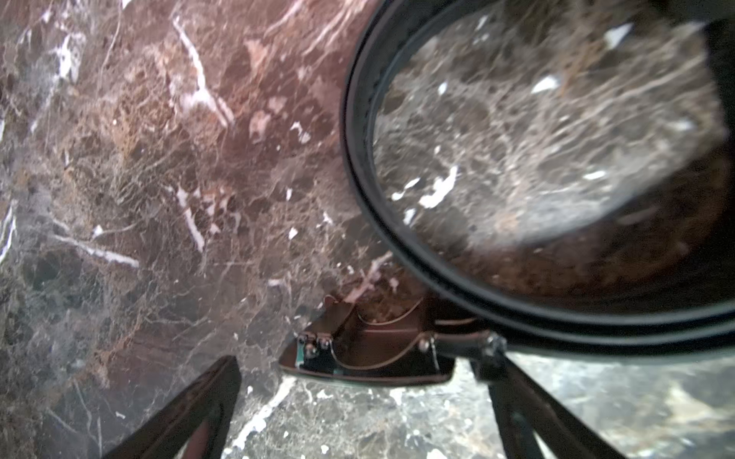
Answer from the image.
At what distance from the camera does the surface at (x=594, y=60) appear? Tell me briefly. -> Estimated at 10.4 centimetres.
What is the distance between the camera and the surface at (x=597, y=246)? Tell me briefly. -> The surface at (x=597, y=246) sits about 10.8 centimetres away.
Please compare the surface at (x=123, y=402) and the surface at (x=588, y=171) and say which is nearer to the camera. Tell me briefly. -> The surface at (x=588, y=171) is nearer the lens.
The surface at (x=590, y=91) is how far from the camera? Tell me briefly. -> The depth is 10.5 centimetres.
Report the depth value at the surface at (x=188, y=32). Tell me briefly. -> Depth: 15.4 centimetres.
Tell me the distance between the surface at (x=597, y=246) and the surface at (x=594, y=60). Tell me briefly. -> The distance is about 7.1 centimetres.
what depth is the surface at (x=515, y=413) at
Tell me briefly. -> Somewhere near 8.2 centimetres.
